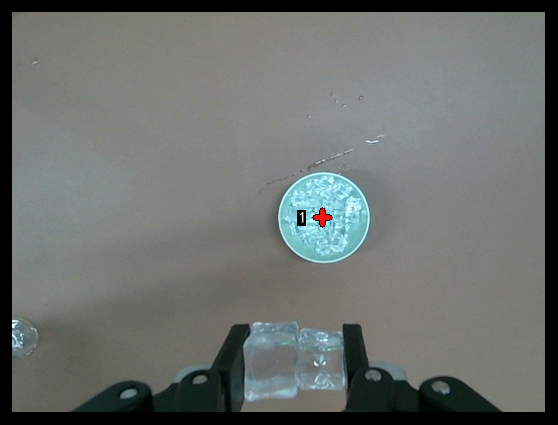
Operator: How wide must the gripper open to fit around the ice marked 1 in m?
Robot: About 0.101m
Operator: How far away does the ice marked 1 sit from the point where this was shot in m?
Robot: About 0.589m
